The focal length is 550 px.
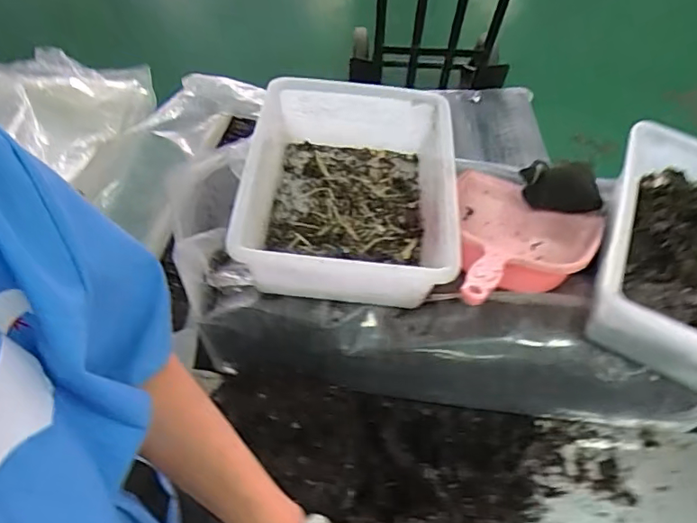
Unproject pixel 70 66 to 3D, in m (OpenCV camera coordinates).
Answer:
(-1.016, -0.715, 1.992)

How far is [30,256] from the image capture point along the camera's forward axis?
0.267m

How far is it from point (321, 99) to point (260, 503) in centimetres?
63.0

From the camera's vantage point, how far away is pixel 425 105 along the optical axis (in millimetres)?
841

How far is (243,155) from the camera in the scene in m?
0.837

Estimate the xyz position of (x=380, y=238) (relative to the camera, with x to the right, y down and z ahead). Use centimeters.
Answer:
(4.6, -3.3, 80.0)

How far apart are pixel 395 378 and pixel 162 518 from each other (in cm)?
34.0

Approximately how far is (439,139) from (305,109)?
21.8 cm

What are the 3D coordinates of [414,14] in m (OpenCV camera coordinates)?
(0.216, -0.808, 1.808)

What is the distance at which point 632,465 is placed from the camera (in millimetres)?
796

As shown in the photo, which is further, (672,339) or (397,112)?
(397,112)

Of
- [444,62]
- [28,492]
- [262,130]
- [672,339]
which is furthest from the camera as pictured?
[444,62]

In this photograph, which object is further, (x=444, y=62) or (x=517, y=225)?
(x=444, y=62)

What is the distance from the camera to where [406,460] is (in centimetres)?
74.1

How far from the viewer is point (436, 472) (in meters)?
0.738

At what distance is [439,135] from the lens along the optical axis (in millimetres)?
870

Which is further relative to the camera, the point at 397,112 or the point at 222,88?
the point at 222,88

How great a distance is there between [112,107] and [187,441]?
67.44 inches

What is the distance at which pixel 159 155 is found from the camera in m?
1.151

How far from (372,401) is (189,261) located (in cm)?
32.3

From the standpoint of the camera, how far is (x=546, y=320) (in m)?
0.743

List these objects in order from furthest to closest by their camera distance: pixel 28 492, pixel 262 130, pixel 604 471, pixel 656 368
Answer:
pixel 262 130
pixel 604 471
pixel 656 368
pixel 28 492

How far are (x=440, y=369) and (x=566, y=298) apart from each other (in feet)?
0.637
